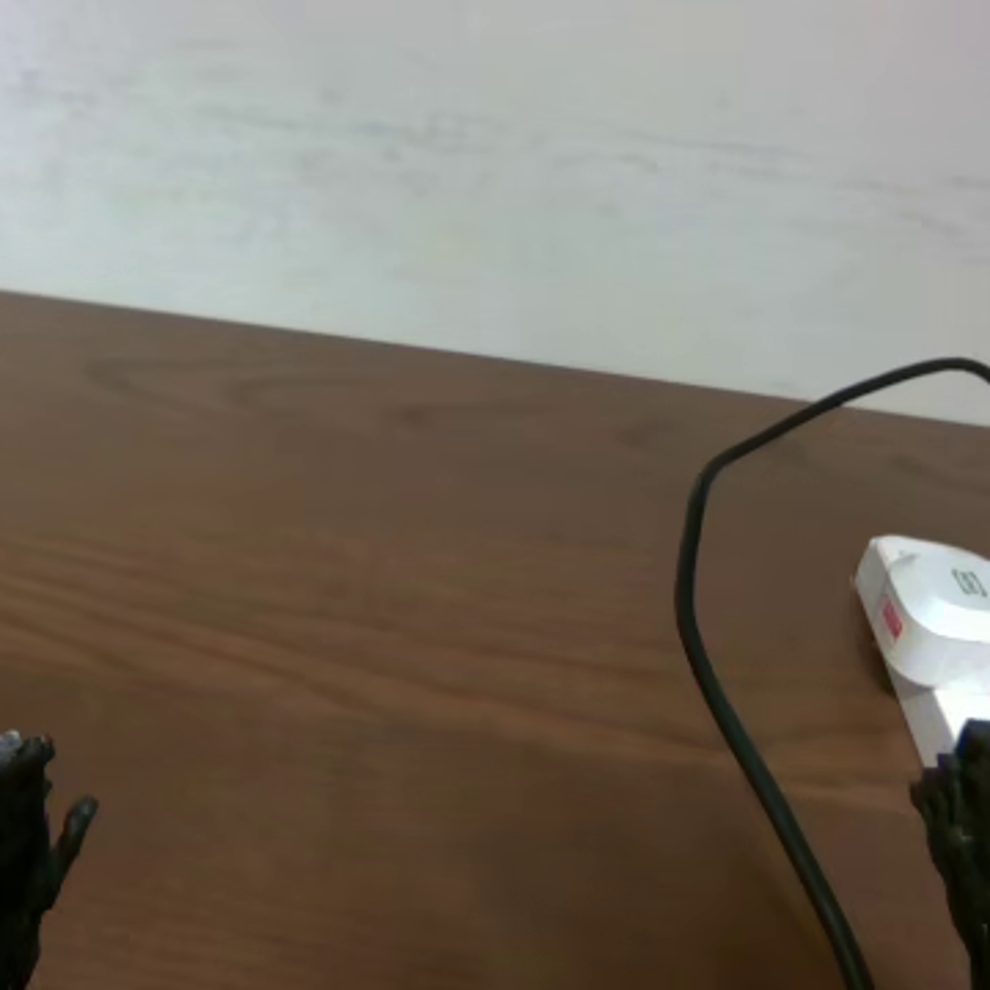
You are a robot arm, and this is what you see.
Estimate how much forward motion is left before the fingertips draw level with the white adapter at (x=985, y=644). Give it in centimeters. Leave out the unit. 19.4
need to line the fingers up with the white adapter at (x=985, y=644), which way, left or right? right
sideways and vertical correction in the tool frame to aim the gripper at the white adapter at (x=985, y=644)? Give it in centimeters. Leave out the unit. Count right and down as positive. 18.1, 11.0
